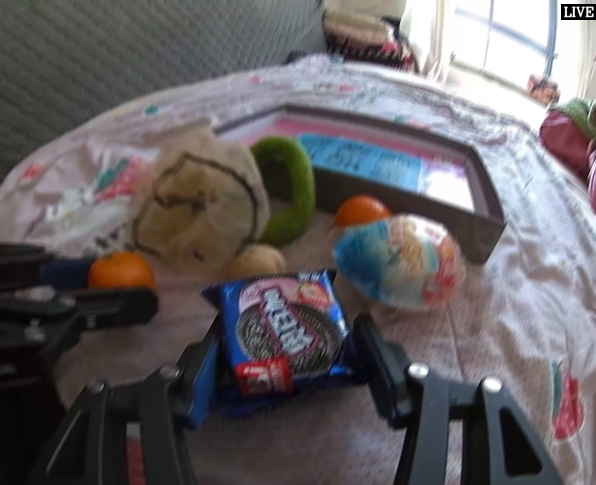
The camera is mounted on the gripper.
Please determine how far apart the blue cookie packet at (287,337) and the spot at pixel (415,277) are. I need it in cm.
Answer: 6.5
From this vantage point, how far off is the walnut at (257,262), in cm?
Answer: 14.7
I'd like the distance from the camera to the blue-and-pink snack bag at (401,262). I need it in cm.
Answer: 11.7
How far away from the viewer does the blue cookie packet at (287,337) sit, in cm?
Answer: 9.5
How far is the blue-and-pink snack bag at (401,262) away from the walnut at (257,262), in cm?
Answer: 7.7
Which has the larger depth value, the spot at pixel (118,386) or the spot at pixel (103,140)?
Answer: spot at pixel (103,140)
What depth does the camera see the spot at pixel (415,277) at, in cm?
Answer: 11.5
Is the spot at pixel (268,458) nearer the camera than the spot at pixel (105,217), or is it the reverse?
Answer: spot at pixel (268,458)
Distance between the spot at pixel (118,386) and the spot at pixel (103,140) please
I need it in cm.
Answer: 41.6
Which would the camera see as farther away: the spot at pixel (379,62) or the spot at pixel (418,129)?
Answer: spot at pixel (379,62)
